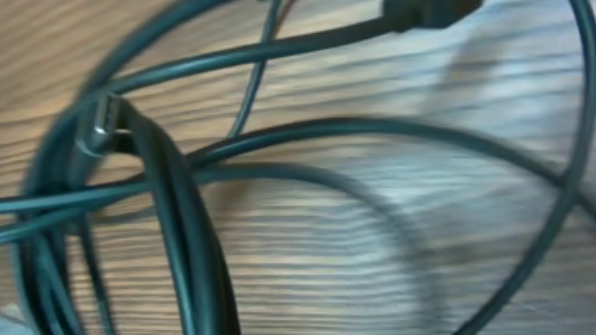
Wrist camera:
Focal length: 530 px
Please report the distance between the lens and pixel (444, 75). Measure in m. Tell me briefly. 0.190 m, roughly.
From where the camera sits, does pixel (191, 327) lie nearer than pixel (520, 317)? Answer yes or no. Yes.
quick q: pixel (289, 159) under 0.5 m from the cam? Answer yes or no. Yes.
